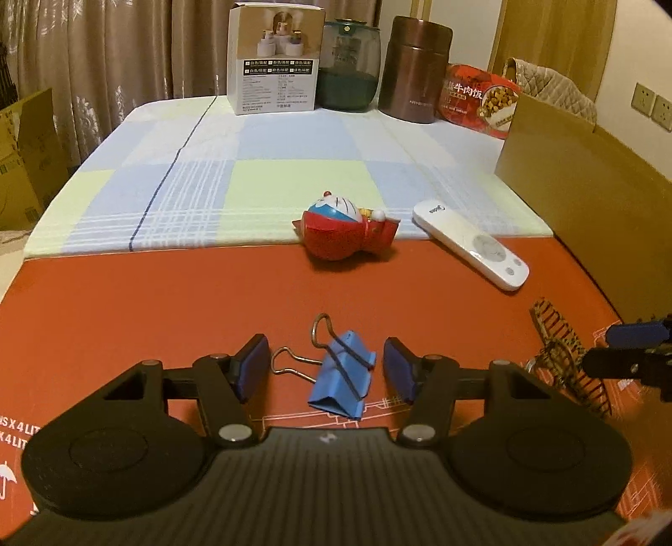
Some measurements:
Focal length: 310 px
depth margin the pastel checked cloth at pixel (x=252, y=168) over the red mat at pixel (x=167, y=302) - 13.2 centimetres
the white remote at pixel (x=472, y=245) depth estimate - 23.6 centimetres
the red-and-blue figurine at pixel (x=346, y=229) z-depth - 20.3 centimetres
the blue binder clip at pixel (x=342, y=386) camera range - 15.1 centimetres
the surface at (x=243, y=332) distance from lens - 17.5 centimetres
